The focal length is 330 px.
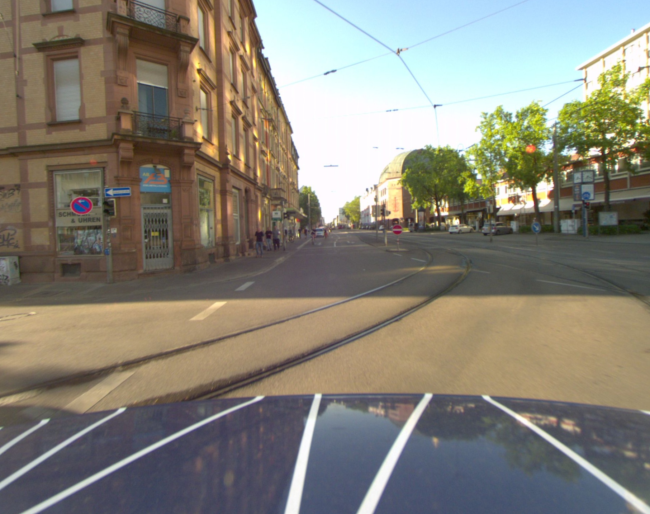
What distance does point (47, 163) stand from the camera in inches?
438

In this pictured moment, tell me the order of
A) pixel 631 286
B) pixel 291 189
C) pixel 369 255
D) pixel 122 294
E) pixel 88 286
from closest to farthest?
pixel 631 286 → pixel 122 294 → pixel 88 286 → pixel 369 255 → pixel 291 189

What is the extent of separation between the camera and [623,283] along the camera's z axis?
8729 mm

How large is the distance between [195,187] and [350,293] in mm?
7959

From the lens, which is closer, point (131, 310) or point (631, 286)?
point (131, 310)

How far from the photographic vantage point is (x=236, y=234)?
18.7 m

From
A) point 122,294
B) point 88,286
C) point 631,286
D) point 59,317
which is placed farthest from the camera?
point 88,286

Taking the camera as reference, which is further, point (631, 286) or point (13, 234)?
point (13, 234)

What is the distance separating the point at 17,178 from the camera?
11.4m

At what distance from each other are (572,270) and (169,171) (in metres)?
14.5

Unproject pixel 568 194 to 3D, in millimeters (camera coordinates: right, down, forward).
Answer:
(28413, -7401, 38370)

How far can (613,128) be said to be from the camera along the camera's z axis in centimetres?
2863

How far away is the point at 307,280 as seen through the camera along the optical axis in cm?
1077

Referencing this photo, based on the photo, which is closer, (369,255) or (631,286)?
(631,286)

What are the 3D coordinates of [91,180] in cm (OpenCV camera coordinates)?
(-860, -281, 1162)

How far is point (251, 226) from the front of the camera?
21098mm

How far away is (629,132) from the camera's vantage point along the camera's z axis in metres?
25.6

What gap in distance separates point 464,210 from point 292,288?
183 feet

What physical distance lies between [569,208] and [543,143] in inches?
315

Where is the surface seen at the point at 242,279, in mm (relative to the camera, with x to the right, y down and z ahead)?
(-2892, 765, 11360)

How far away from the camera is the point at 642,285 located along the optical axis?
8.42 metres

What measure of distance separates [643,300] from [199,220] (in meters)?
13.4

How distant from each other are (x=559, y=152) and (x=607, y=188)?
15.8 feet
